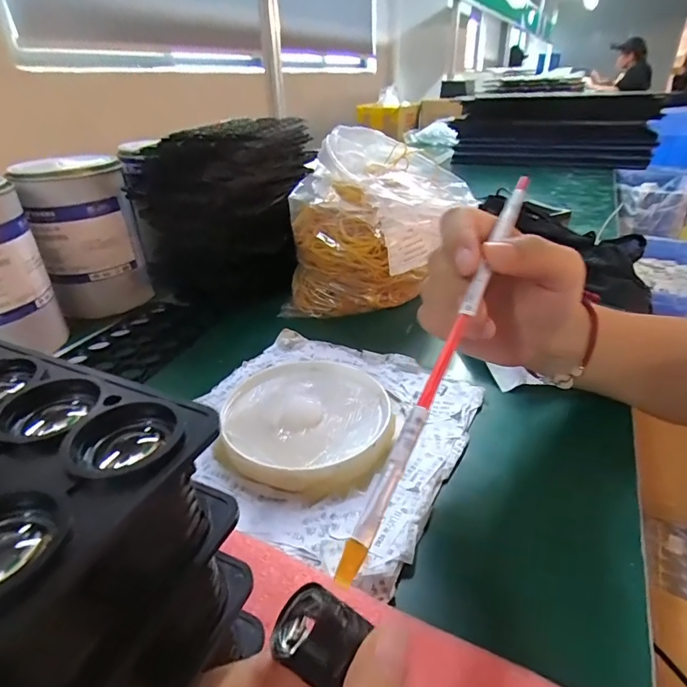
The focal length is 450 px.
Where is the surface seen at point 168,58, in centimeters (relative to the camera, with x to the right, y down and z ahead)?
(-77.0, -125.8, 197.9)

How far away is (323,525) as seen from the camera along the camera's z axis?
256 millimetres

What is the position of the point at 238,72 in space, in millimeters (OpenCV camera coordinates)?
(-480, -1242, 2055)

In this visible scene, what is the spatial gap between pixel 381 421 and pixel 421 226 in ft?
0.693

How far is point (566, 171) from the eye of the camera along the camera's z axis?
113.1 centimetres

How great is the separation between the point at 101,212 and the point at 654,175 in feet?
8.867

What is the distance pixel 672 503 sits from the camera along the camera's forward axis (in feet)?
2.472

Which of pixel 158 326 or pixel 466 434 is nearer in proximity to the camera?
pixel 466 434

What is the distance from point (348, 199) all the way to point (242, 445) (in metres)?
0.281

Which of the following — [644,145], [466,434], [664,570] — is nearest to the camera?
[466,434]

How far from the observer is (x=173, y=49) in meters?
2.010

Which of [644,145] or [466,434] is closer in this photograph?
[466,434]

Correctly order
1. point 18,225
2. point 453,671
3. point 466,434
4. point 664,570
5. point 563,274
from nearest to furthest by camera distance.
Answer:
1. point 453,671
2. point 563,274
3. point 466,434
4. point 18,225
5. point 664,570

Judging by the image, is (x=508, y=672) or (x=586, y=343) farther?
(x=586, y=343)

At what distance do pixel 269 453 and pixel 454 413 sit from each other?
14.0 cm

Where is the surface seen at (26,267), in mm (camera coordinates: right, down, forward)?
(-282, -68, 399)

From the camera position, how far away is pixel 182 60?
199.9 cm

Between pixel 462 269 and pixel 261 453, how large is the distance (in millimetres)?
171

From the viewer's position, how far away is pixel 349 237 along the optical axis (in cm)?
43.7

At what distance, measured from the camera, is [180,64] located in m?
2.019

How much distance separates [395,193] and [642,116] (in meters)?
1.069

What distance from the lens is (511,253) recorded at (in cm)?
21.3

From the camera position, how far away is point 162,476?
0.103m
